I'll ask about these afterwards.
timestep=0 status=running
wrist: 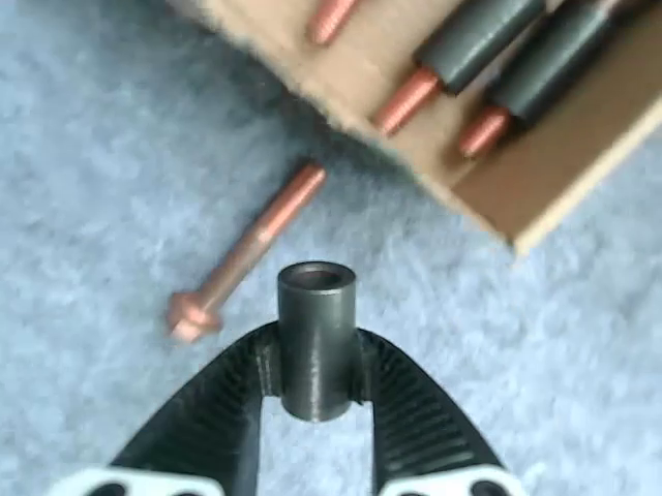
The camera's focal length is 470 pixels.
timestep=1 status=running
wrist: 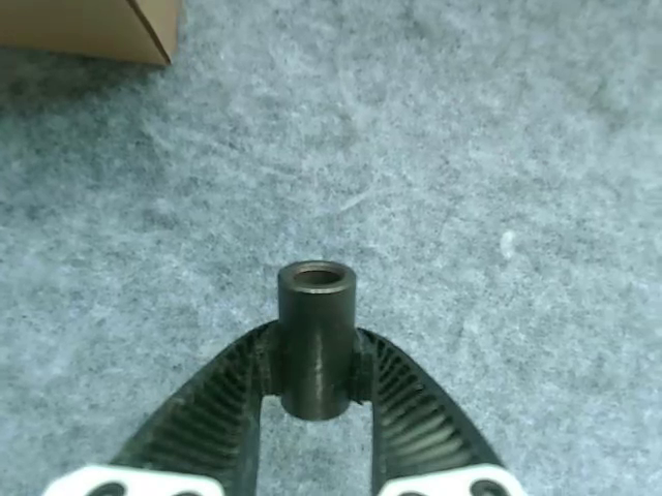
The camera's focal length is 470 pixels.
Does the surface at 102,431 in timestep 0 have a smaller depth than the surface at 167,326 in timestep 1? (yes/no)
No.
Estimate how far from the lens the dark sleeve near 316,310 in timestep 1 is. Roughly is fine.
4 in.
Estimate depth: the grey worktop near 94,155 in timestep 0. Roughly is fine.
6 in.
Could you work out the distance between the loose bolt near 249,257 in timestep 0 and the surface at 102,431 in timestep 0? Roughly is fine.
4 in.
